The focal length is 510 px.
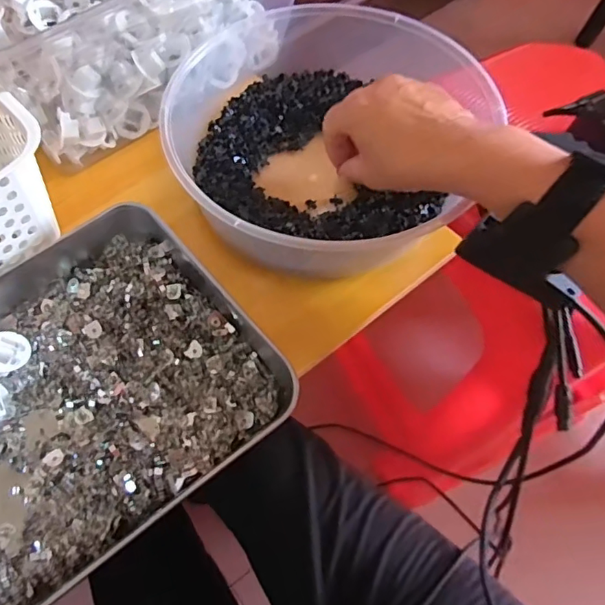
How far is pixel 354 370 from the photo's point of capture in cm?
75.4

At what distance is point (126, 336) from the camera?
35.3 cm

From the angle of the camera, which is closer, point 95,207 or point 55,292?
point 55,292

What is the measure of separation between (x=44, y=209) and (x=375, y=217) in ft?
0.828

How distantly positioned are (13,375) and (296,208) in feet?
0.835

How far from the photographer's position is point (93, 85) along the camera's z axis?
0.392 m

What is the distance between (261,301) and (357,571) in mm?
234

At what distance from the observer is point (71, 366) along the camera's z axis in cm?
34.0

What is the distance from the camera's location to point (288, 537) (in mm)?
455

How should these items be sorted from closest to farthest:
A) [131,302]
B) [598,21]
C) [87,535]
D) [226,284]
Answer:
[87,535]
[131,302]
[226,284]
[598,21]

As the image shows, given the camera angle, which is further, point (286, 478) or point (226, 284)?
point (286, 478)

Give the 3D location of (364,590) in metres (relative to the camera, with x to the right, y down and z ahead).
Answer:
(0.042, 0.227, 0.436)

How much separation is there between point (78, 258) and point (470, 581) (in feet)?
1.266

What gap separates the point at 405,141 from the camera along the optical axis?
32.7 cm

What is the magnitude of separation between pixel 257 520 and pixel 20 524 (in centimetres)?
22.4

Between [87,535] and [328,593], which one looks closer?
[87,535]

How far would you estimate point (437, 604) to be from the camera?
1.405 feet

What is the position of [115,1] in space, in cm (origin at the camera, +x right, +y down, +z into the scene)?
(-15.7, -25.2, 39.5)

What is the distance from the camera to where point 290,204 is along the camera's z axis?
429mm

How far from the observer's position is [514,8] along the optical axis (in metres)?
1.488

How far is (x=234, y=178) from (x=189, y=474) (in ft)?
0.774

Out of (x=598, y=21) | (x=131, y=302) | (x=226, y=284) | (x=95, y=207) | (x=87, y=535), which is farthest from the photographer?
(x=598, y=21)

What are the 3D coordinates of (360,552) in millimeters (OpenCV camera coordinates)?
(40, 204, 450)
